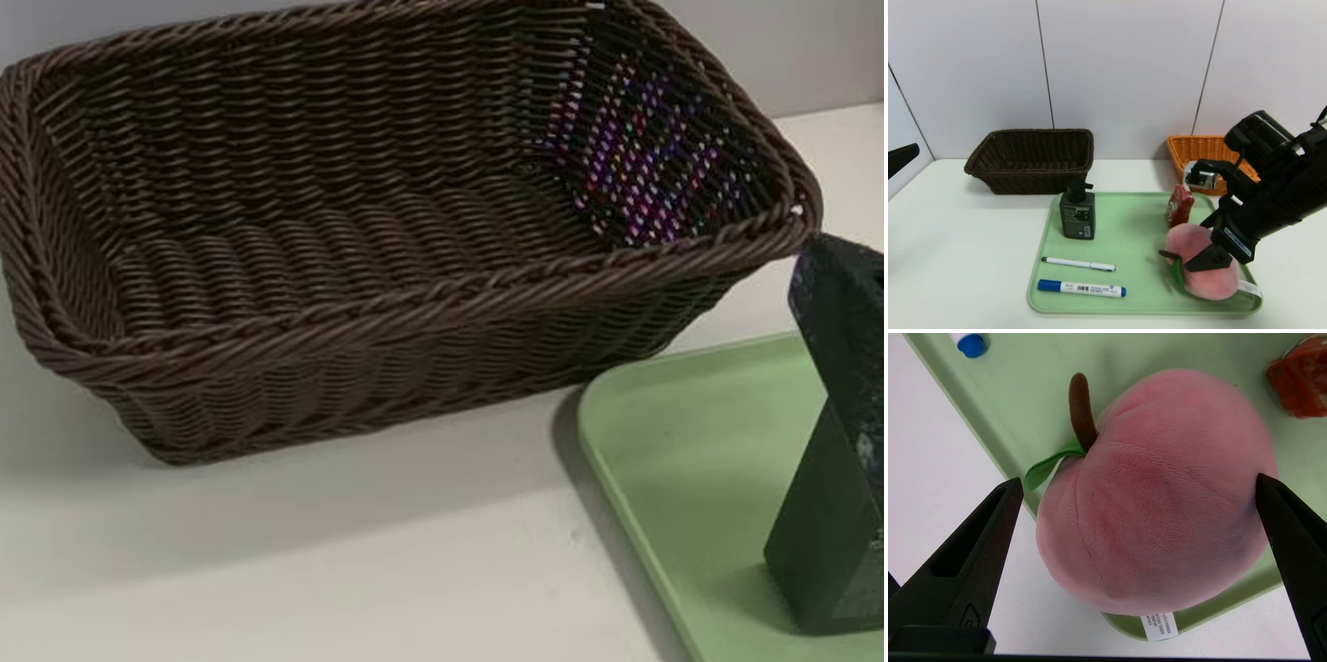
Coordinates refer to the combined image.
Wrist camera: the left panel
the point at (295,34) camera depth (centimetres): 48.9
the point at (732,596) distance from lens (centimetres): 41.2
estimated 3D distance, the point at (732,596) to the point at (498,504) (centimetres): 8.9
